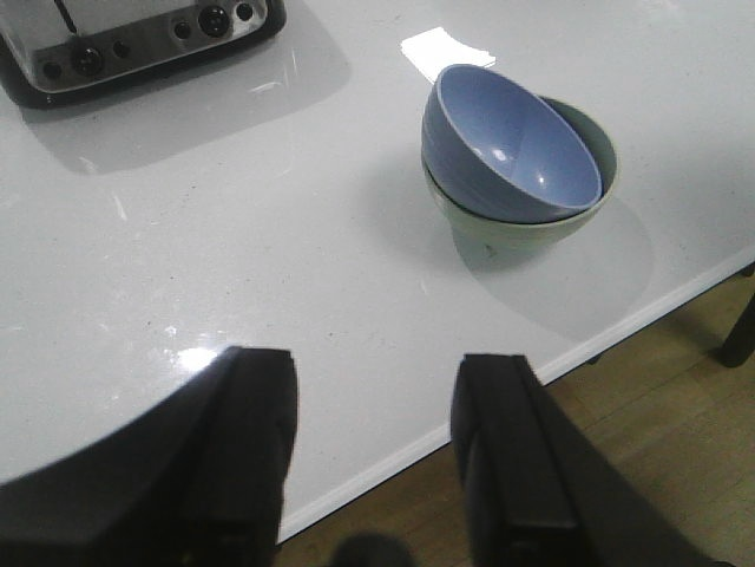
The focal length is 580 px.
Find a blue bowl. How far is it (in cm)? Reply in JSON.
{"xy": [501, 152], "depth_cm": 45.2}
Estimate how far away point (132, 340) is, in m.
0.391
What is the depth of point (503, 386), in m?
0.103
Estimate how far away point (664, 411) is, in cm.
109.7
